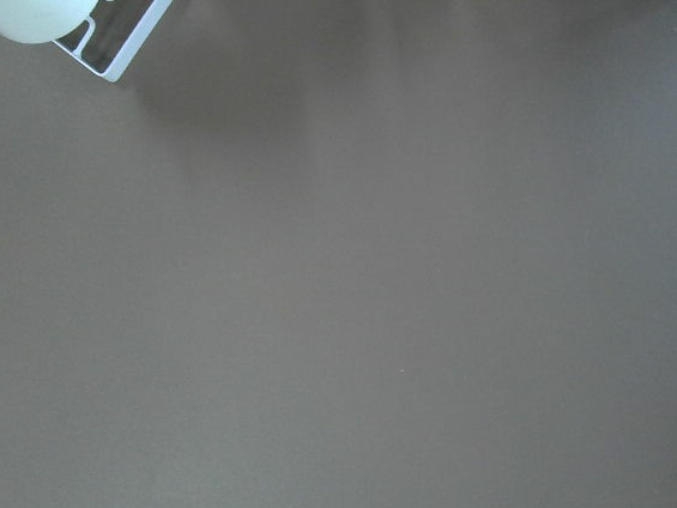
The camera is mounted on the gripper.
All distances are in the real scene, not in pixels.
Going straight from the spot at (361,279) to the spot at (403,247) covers 0.033 meters.
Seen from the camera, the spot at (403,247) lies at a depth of 0.347 meters.
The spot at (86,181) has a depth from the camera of 0.374 meters.
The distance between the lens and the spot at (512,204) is 0.338 meters.
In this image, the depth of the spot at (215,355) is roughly 0.364 meters.
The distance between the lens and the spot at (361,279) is 0.351 meters.
